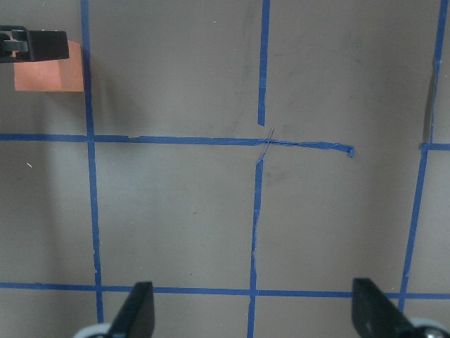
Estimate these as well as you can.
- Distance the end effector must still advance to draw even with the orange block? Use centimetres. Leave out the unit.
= 24.8
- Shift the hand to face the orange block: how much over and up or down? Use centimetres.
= left: 22.2, up: 14.7
